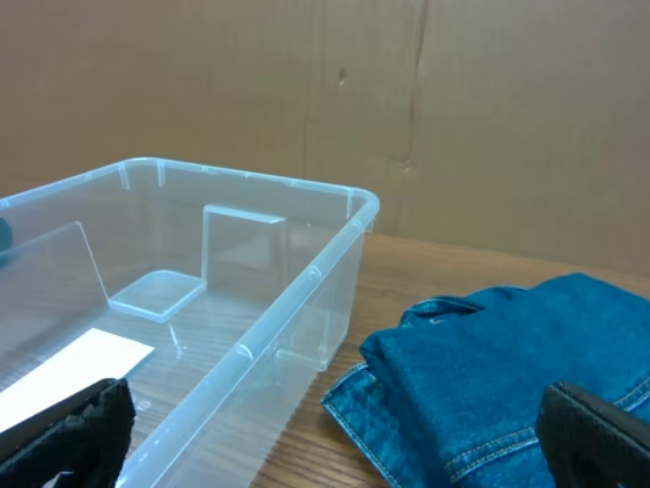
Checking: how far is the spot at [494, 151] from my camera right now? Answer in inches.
Its depth is about 22.3 in.
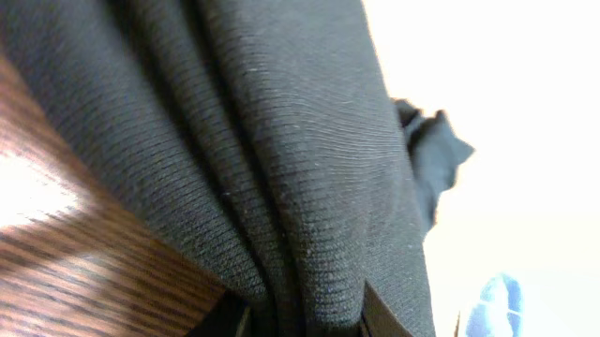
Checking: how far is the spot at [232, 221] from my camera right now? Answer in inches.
Its depth is about 2.7 in.
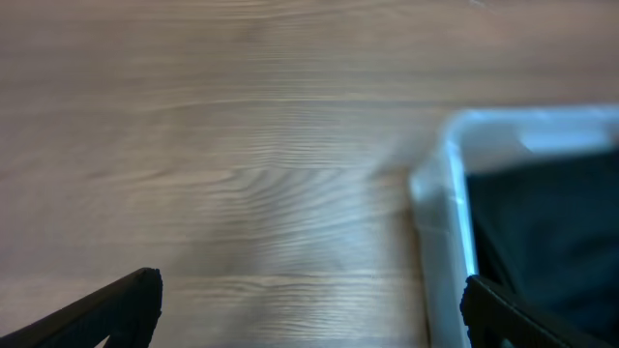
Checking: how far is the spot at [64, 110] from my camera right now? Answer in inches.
Its depth is about 15.2 in.
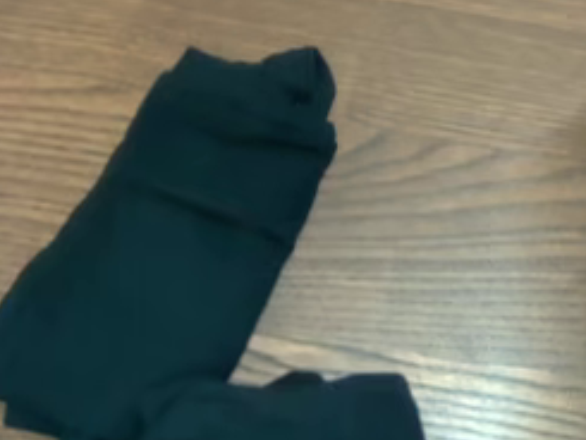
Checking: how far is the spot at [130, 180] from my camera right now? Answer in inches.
Its depth is about 14.3 in.
